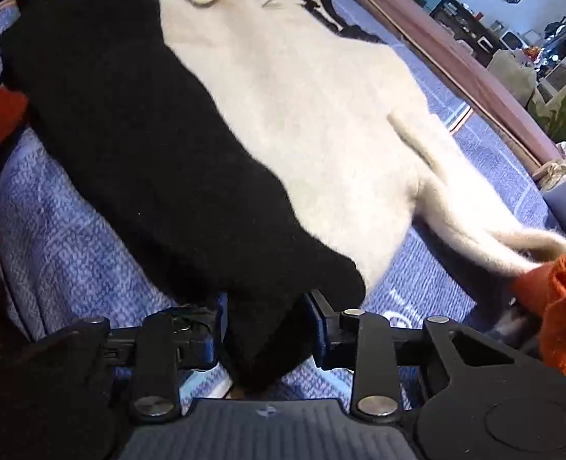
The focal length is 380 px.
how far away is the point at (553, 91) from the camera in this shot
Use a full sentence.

The camera depth at the point at (553, 91) is 1.927 m.

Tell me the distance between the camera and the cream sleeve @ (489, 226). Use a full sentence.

The camera sees the cream sleeve @ (489, 226) at a depth of 0.290 m.

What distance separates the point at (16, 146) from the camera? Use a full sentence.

From where the picture was taken, the point at (16, 146) is about 0.157 m away.

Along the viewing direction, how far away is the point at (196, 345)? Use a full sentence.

The point at (196, 345) sits 0.088 m from the camera.

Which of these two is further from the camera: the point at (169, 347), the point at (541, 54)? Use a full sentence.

Between the point at (541, 54) and the point at (169, 347), the one that lies farther from the camera is the point at (541, 54).

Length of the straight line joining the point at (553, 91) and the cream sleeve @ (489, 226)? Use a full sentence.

The straight-line distance between the point at (553, 91) and the cream sleeve @ (489, 226) is 2.465 m.

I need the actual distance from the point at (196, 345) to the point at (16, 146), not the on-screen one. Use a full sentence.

A string stretched from the point at (196, 345) to the point at (16, 146) would measure 0.151 m.

